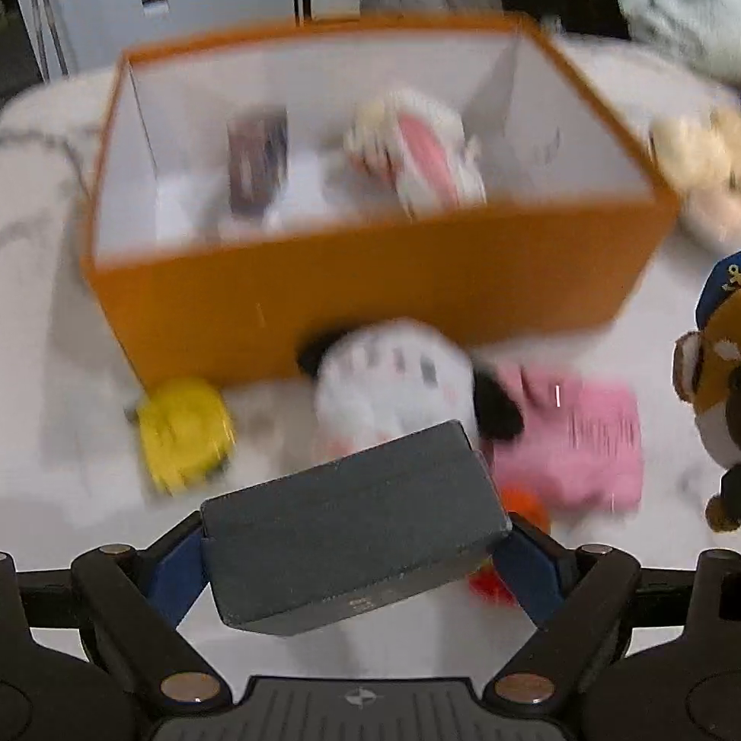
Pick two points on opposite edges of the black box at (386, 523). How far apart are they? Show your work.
Physical size ≈ 6.5 cm
Edges: (211, 581), (494, 488)
Size in pixels = sqrt((494 - 211)^2 + (581 - 488)^2) = 298 px
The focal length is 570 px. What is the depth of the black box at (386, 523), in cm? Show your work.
Distance = focal length * physical size / size in pixels = 570 * 6.5 / 298 = 12.4 cm
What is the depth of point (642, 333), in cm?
34.9
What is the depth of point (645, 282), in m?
0.372
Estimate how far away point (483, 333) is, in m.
0.322
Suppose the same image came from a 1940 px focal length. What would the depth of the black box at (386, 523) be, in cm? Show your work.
Distance = focal length * physical size / size in pixels = 1940 * 6.5 / 298 = 42.3 cm
